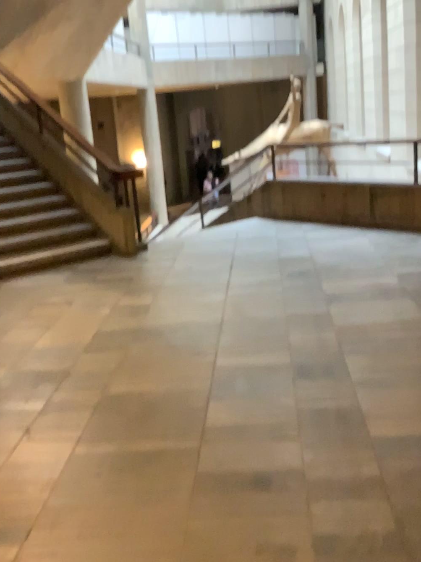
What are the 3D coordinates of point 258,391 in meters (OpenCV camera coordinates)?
(0.26, 0.60, 3.68)

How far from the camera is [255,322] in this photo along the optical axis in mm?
4841

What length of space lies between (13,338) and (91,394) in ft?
4.11

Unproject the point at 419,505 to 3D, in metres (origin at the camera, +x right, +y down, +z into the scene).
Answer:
(0.78, 0.84, 2.58)

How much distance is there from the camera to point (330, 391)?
3605 millimetres

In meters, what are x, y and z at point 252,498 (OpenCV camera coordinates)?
(0.17, 0.86, 2.71)

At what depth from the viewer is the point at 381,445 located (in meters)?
3.02

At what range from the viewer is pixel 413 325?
14.6 feet

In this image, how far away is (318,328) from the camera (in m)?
4.60

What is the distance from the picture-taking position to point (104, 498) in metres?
2.79

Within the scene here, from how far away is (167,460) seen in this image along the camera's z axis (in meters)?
3.05

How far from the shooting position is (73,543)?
2512 mm

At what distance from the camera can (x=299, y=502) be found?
2.67m
